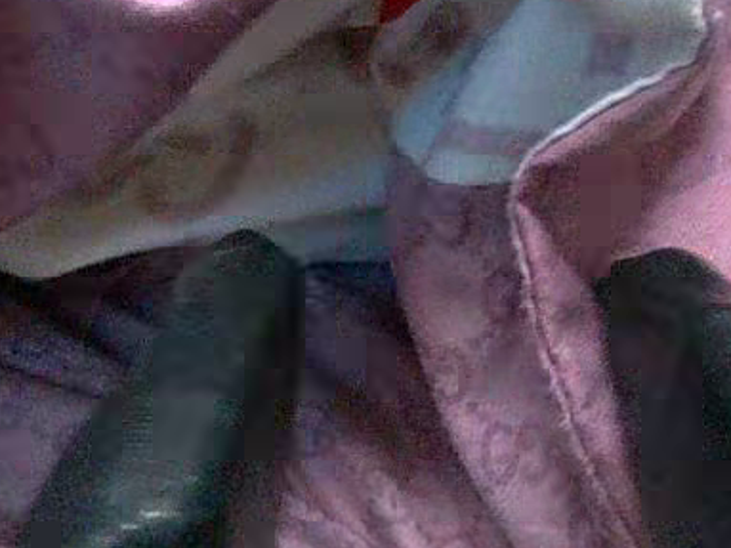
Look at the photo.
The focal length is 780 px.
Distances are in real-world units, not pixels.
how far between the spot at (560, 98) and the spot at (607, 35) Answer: I'd say 0.3 inches.
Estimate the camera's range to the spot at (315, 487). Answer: It's roughly 4.1 inches from the lens.
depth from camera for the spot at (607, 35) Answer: 2.9 inches or so.
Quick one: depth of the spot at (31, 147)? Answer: I'd estimate 3.2 inches.
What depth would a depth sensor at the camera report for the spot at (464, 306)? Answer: It's roughly 3.7 inches from the lens.
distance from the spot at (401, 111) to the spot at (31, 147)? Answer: About 1.7 inches apart.
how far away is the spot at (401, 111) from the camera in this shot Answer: Around 3.9 inches.
